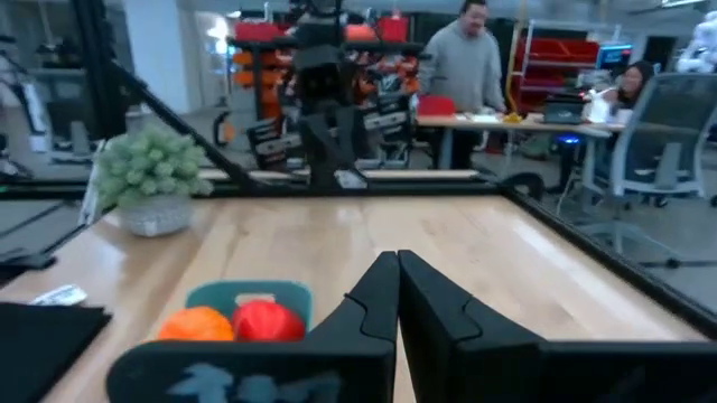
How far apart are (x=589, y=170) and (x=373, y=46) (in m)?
1.520

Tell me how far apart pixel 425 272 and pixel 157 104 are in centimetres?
64.4

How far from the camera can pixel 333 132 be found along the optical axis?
38.5cm

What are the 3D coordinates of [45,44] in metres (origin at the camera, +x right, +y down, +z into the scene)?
(-3.413, -1.726, 3.889)

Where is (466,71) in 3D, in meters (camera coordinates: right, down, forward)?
(0.683, -0.844, 2.302)

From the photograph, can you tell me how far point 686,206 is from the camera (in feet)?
9.988

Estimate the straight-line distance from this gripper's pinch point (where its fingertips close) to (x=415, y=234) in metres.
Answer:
0.447

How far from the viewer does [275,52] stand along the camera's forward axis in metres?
2.282

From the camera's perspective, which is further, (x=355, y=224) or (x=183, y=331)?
(x=355, y=224)

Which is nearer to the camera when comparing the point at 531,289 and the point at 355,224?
the point at 531,289

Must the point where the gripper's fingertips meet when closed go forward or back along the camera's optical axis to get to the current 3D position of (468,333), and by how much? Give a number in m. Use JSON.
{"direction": "back", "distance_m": 0.051}

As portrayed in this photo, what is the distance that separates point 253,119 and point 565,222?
2368 millimetres

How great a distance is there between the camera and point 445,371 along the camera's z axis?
2.42 inches

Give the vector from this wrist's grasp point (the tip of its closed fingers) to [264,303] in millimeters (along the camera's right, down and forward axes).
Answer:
(-87, 63, 184)

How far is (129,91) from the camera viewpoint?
1.913 ft

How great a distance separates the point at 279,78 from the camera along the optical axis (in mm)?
2341

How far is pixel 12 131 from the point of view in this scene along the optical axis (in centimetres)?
301.7

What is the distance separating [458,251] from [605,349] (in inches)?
19.13

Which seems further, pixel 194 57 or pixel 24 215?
pixel 194 57

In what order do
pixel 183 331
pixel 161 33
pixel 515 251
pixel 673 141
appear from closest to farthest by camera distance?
pixel 183 331
pixel 515 251
pixel 673 141
pixel 161 33

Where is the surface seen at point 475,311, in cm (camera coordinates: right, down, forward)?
(2.1, 2.0, 6.6)

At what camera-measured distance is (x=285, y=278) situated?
0.426m

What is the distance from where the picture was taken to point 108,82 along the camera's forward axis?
0.568 meters

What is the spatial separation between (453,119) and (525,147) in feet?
6.236

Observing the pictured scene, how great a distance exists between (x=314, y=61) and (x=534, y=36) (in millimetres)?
4301

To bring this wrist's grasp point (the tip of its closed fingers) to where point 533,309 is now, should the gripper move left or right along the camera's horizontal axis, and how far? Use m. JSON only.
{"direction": "right", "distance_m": 0.175}

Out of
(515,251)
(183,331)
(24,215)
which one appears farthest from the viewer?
(24,215)
